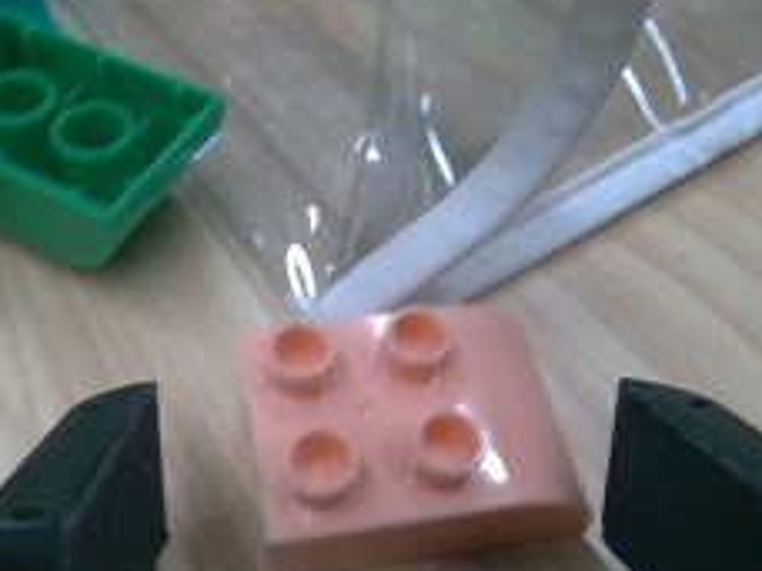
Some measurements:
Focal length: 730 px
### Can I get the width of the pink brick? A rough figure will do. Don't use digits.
Forty-one millimetres.

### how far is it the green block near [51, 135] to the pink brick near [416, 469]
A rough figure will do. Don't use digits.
Eighty-four millimetres.

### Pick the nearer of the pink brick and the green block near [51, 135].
The pink brick.

